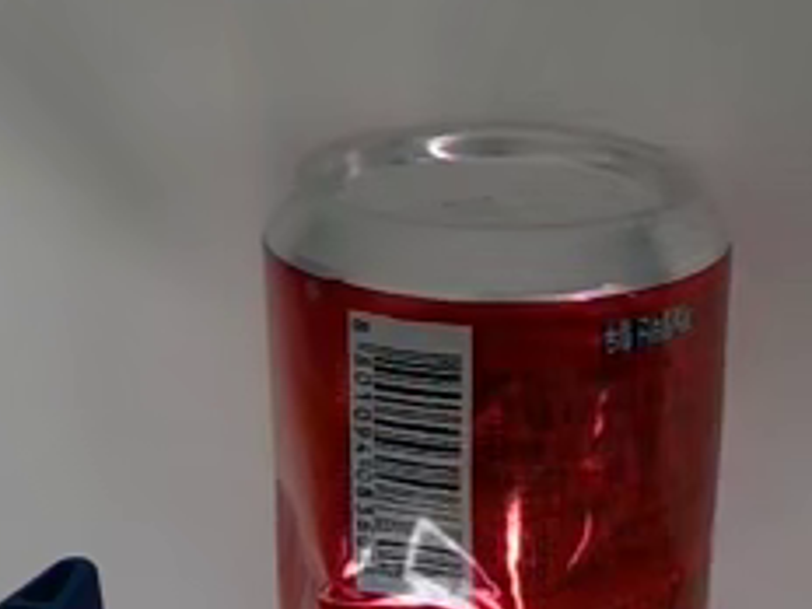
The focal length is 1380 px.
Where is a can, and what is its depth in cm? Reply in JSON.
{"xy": [502, 421], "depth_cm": 13.4}
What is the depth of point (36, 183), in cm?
19.2
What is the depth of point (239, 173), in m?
0.188
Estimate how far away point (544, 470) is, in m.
0.136
